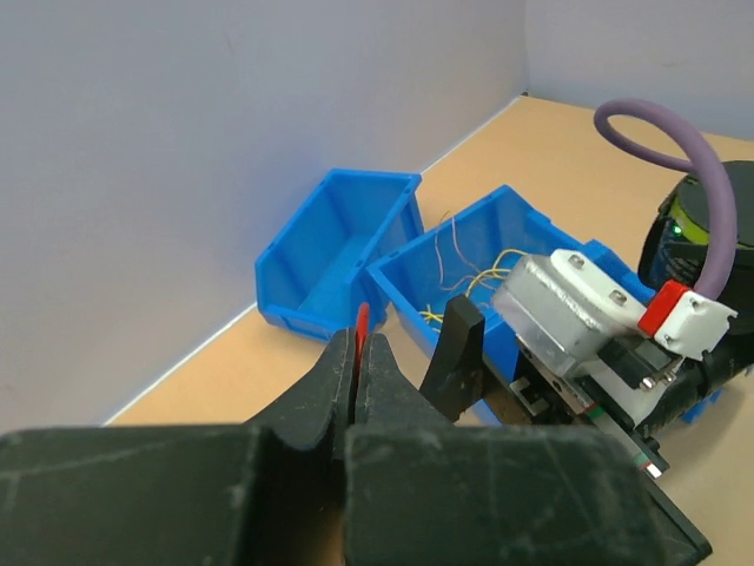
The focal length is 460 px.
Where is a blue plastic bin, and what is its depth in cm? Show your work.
Position in the image: (359, 215)
Endpoints: (301, 334), (371, 172)
Size in the image = √((371 − 301)² + (334 − 172)²) = 176 px
Physical size ≈ 24.7 cm
Distance = focal length × physical size ÷ size in the image = 460 × 24.7 ÷ 176 = 64.6 cm
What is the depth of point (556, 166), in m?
0.734
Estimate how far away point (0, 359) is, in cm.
51.4
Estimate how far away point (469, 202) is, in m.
0.734
